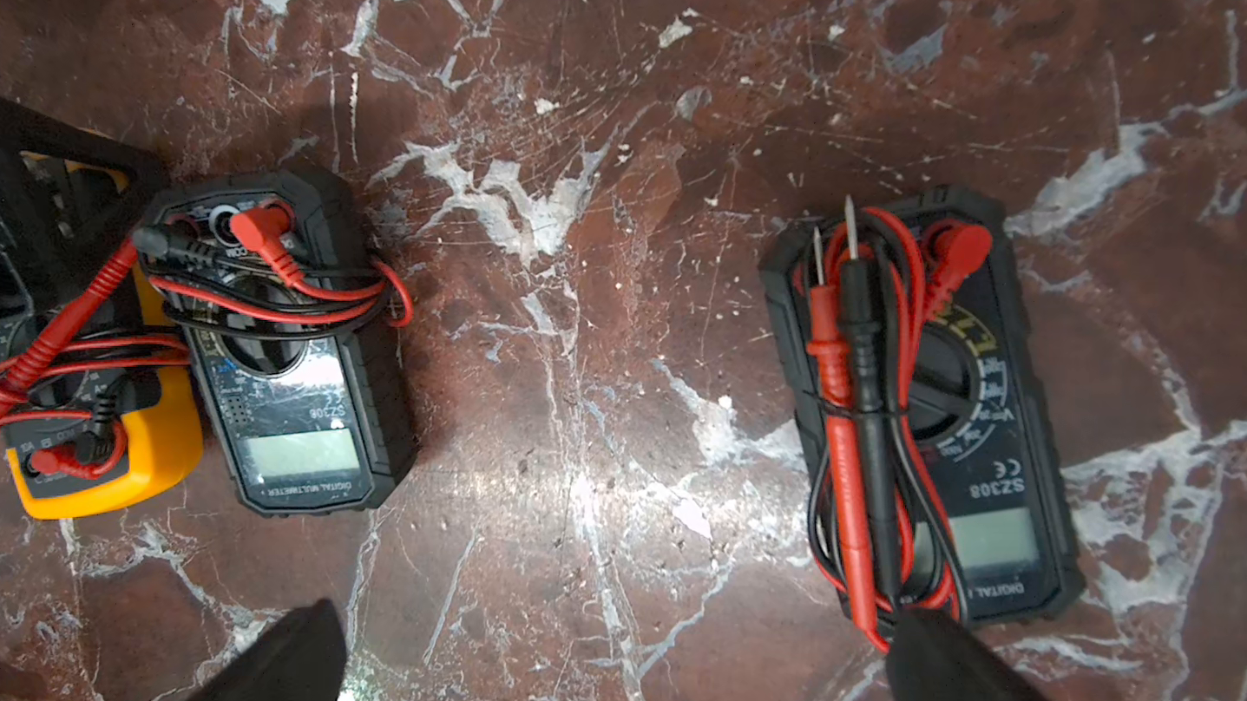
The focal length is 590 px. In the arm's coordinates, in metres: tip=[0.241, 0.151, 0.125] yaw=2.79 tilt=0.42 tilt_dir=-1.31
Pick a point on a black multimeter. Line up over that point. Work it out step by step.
Black multimeter: pixel (295, 350)
Going straight down, the gripper lands at: (699, 406)
Gap right in the picture ≈ -0.138 m
Gap up in the picture ≈ 0.017 m
Picture right, in the arm's axes = (cos(yaw), sin(yaw)) = (cos(2.79), sin(2.79)) = (-0.939, 0.344)
Picture up, in the arm's axes = (-sin(yaw), cos(yaw)) = (-0.344, -0.939)
Move = gap right × picture right + gap up × picture up = -0.138 × (-0.939, 0.344) + 0.017 × (-0.344, -0.939) = (0.124, -0.063) m
Goal = tip + move = (0.241, 0.151) + (0.124, -0.063) = (0.365, 0.088) m
Distance to move = √(0.124² + (-0.063)²) = 0.139 m
Lined up before moving (within 0.02 m)? 0.139 ≥ 0.02, so no
